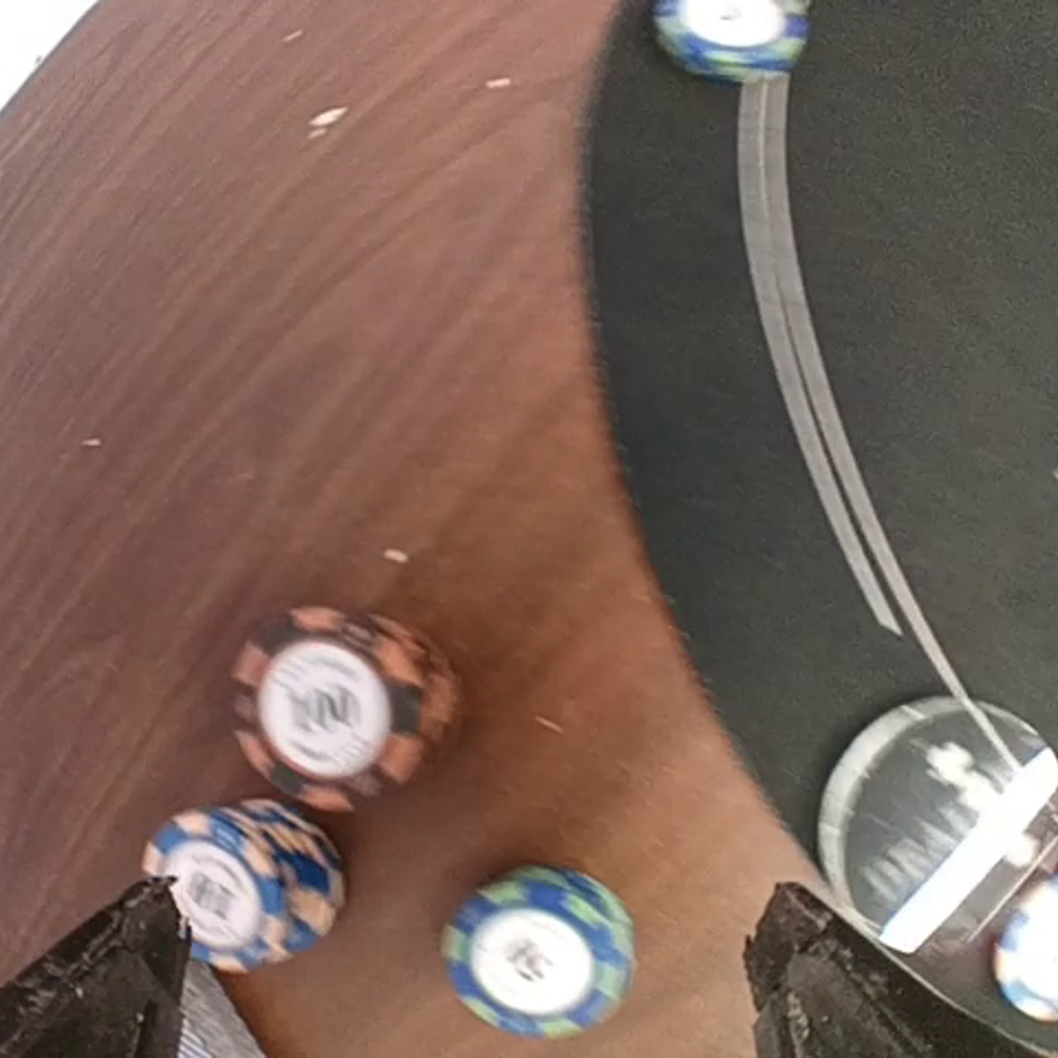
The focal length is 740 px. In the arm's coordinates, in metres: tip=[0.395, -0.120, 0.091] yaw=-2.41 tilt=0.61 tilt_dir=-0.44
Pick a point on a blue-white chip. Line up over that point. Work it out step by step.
Blue-white chip: pixel (719, 38)
Where the gripper would land: (552, 815)
Gap right in the picture: about 0.056 m
Gap up in the picture: about 0.204 m
Picture right, in the arm's axes = (cos(yaw), sin(yaw)) = (cos(-2.41), sin(-2.41)) = (-0.744, -0.668)
Picture up, in the arm's axes = (-sin(yaw), cos(yaw)) = (0.668, -0.744)
Move = gap right * picture right + gap up * picture up = 0.056 * (-0.744, -0.668) + 0.204 * (0.668, -0.744) = (0.095, -0.189) m
New position = tip + move = (0.395, -0.120) + (0.095, -0.189) = (0.490, -0.309) m
Length of the move = sqrt(0.095^2 + (-0.189)^2) = 0.212 m
Lined up before the move (within 0.02 m)? 0.212 >= 0.02, so no
